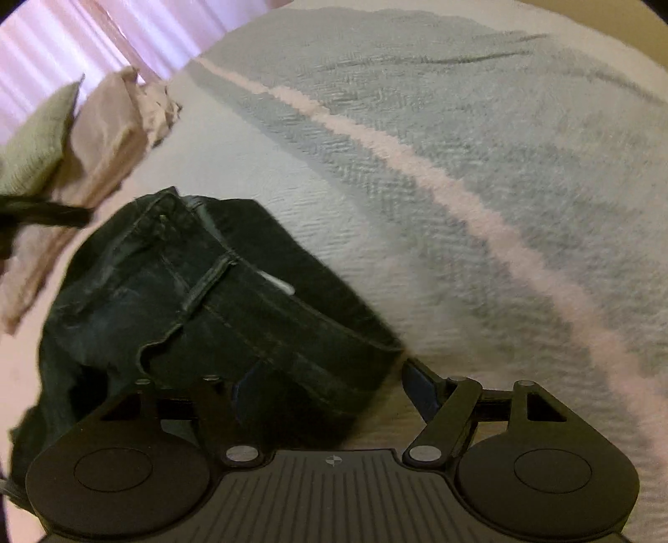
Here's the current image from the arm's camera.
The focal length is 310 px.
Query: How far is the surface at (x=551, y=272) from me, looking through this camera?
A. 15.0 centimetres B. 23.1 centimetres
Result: A.
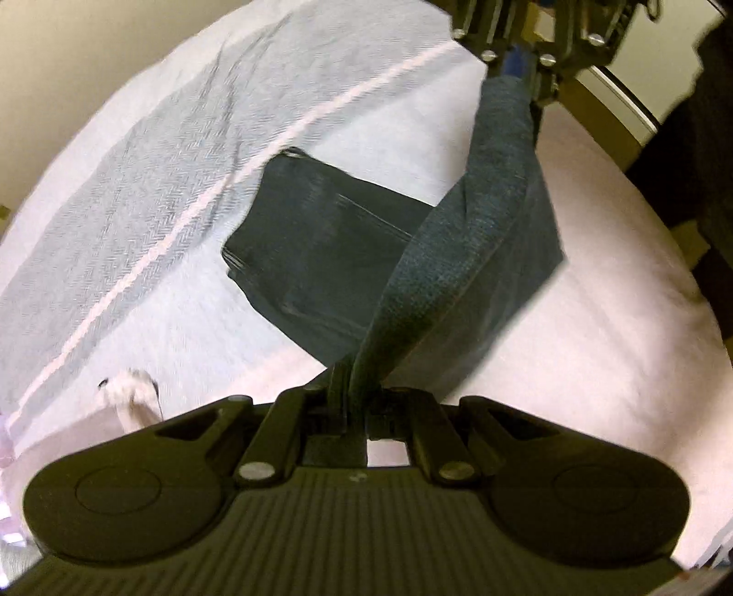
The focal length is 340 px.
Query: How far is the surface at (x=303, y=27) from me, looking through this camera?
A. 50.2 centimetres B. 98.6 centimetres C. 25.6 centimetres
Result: A.
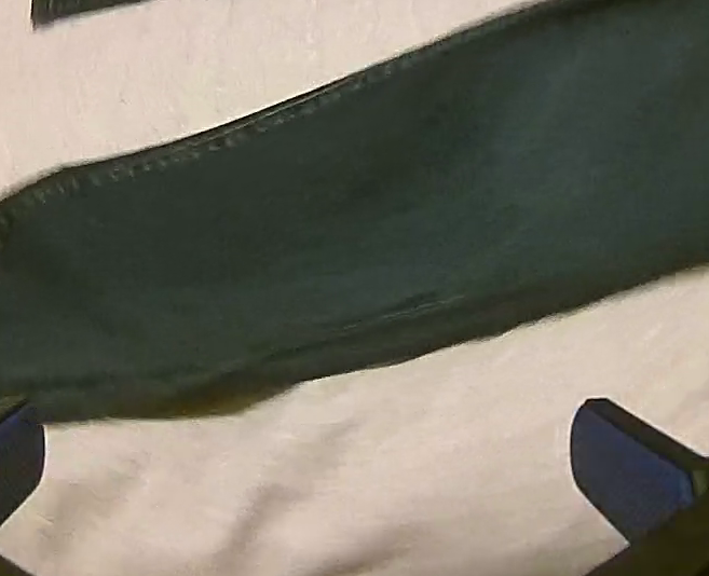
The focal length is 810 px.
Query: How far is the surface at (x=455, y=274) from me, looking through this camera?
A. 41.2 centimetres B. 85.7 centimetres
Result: A.
